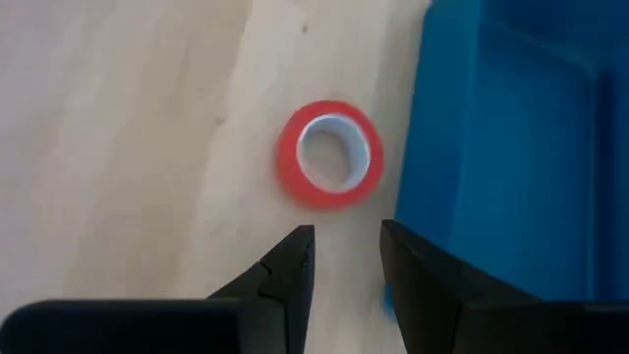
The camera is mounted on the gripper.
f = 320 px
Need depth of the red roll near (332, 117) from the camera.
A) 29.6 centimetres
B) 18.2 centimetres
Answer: B) 18.2 centimetres
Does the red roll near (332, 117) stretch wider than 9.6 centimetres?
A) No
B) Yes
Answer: A) No
